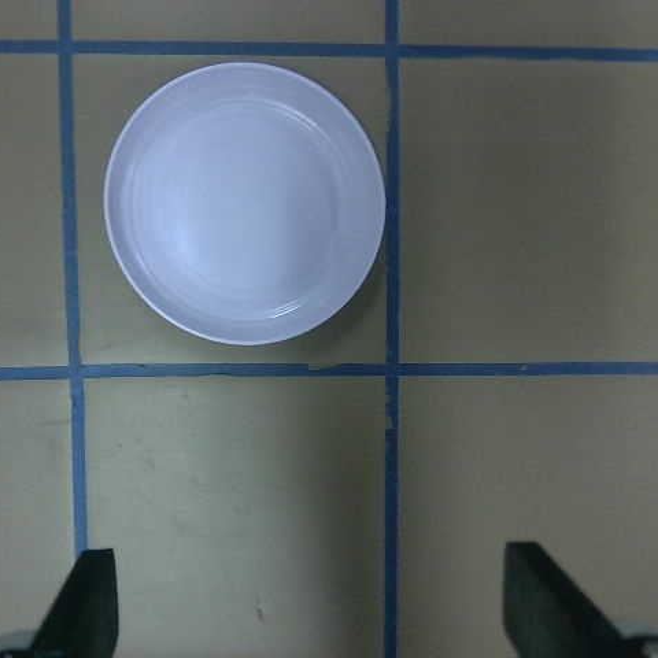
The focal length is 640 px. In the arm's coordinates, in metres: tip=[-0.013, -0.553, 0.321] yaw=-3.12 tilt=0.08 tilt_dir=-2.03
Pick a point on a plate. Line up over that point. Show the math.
Plate: pixel (244, 204)
Spot straight below the gripper: (261, 388)
Gap right in the image ≈ -0.010 m
Gap up in the image ≈ 0.139 m
Image right, in the arm's axes = (cos(yaw), sin(yaw)) = (cos(-3.12), sin(-3.12)) = (-1.000, -0.022)
Image up, in the arm's axes = (-sin(yaw), cos(yaw)) = (0.022, -1.000)
Move = gap right × image right + gap up × image up = -0.010 × (-1.000, -0.022) + 0.139 × (0.022, -1.000) = (0.013, -0.139) m
Goal = tip + move = (-0.013, -0.553) + (0.013, -0.139) = (0.000, -0.692) m
Distance to move = √(0.013² + (-0.139)²) = 0.140 m
Already lined up (within 0.02 m)? 0.140 ≥ 0.02, so no
